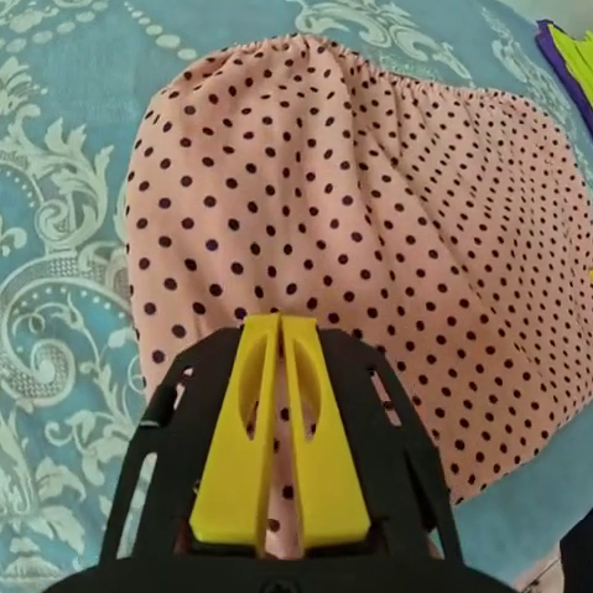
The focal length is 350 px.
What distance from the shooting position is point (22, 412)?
15.2 centimetres

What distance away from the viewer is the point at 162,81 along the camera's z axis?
0.245 meters

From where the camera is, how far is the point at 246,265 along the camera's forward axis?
0.194m

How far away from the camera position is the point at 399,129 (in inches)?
12.08

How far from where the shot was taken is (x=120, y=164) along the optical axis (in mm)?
215

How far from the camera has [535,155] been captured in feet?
1.214

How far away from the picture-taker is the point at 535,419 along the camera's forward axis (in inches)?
9.06

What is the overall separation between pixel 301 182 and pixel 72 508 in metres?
0.247

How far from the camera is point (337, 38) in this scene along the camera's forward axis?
1.093 feet

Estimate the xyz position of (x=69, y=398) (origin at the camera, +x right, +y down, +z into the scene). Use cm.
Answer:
(-12.8, 5.5, 16.5)

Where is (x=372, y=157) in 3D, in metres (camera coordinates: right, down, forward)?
(0.060, -0.111, 0.264)

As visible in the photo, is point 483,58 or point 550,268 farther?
point 483,58

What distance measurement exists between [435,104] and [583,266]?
0.271 m

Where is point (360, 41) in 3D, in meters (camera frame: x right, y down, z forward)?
(0.078, -0.300, 0.347)

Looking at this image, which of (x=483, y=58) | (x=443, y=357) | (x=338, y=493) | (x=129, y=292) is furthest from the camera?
(x=483, y=58)

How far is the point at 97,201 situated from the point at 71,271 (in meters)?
0.051

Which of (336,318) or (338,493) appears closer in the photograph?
(338,493)

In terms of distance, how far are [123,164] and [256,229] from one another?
0.367ft

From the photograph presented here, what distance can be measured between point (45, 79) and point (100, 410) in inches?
10.57

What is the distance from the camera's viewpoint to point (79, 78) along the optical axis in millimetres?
222

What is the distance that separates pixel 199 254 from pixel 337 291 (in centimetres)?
8.9

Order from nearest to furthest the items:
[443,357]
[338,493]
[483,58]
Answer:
[338,493] < [443,357] < [483,58]

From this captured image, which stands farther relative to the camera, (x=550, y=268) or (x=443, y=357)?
(x=550, y=268)
